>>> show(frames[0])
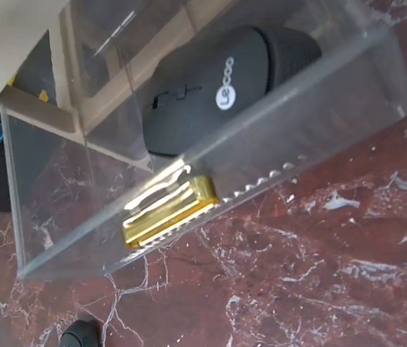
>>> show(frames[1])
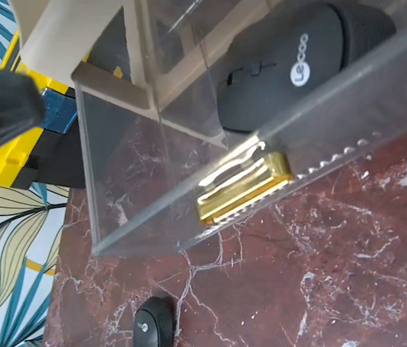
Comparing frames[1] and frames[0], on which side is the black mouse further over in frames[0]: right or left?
Left
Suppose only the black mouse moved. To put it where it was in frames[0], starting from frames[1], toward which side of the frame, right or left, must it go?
Left
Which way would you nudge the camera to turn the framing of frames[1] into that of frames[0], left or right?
Right
